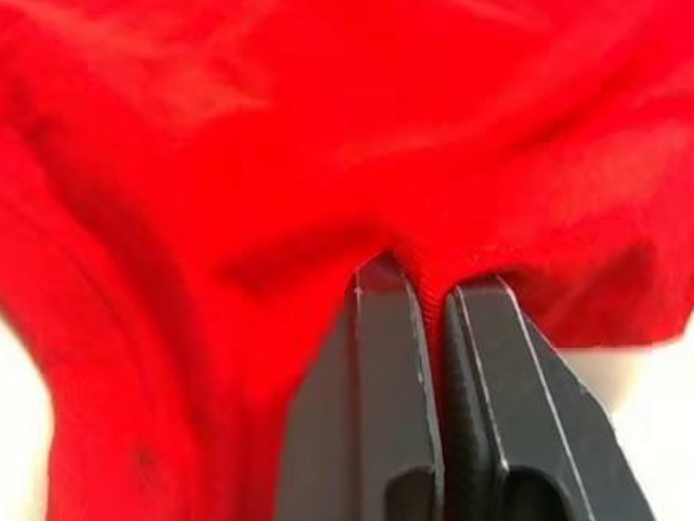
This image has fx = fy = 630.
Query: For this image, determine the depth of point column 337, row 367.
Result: roughly 70 mm
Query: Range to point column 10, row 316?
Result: roughly 122 mm
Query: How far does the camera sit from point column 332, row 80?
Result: roughly 151 mm
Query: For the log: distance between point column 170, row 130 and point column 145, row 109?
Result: roughly 8 mm
